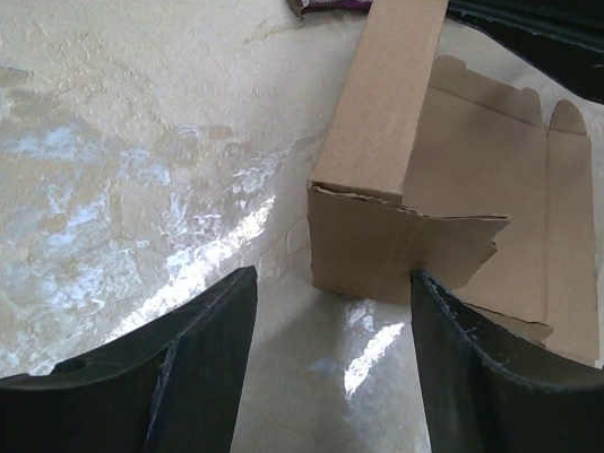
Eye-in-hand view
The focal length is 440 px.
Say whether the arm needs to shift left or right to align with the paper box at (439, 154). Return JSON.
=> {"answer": "right"}
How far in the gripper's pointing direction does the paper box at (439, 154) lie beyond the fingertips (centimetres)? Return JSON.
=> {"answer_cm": 8.7}
